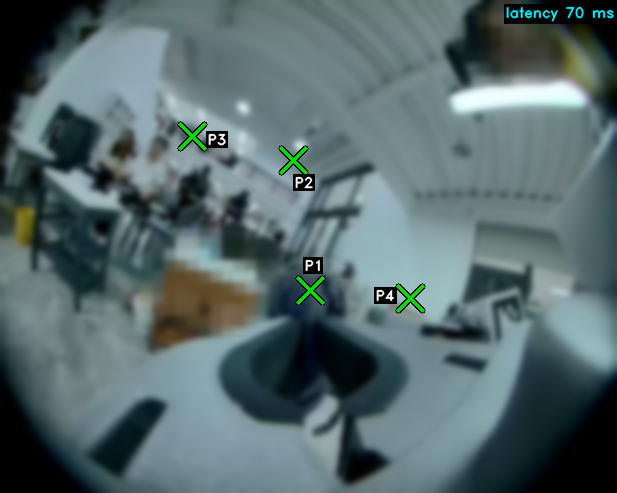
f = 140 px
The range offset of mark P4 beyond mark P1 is 5.7 feet.
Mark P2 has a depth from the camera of 20.4 feet.
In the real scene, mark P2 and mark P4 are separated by 22.3 feet, point to point.
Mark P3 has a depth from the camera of 13.5 feet.
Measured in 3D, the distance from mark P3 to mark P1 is 24.7 feet.
